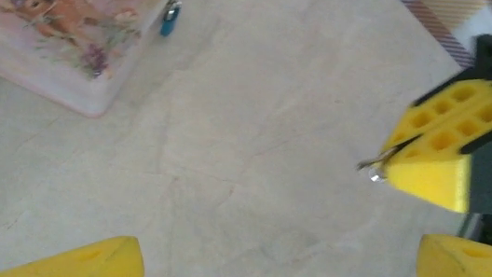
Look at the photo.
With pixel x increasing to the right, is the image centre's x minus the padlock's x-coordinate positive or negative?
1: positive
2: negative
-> 1
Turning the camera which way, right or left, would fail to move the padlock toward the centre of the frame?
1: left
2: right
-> 2
